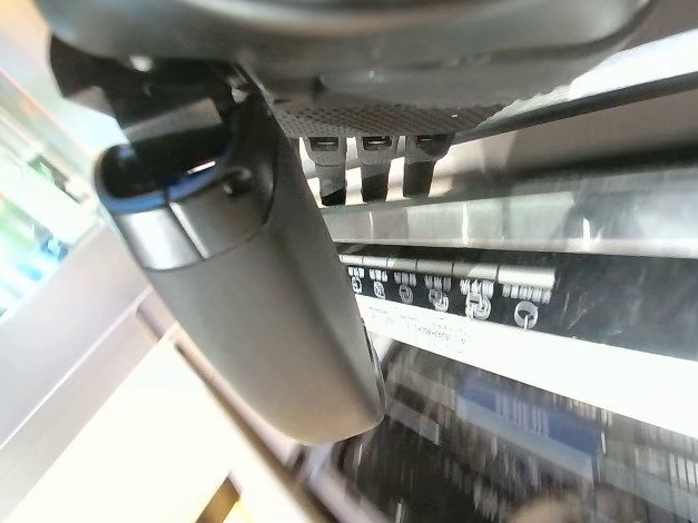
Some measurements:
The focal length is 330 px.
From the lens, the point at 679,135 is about 11.7 centimetres away.
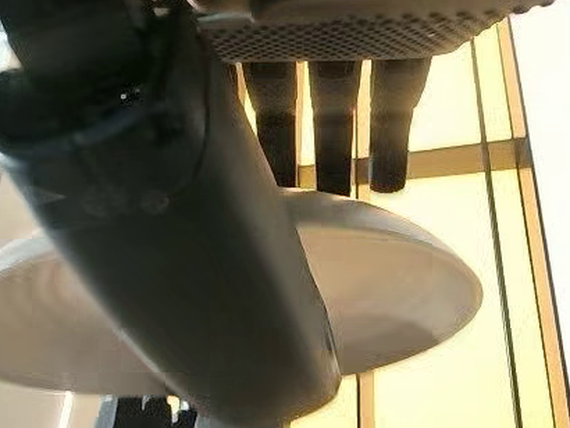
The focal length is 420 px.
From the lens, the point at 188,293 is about 6.1 centimetres away.
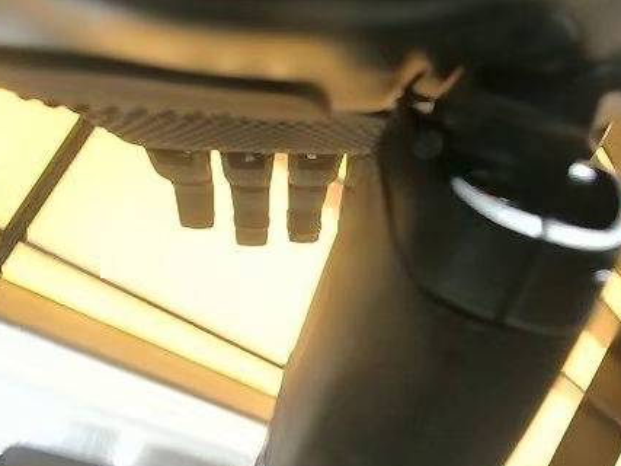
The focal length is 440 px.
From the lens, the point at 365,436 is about 6.0 centimetres away.
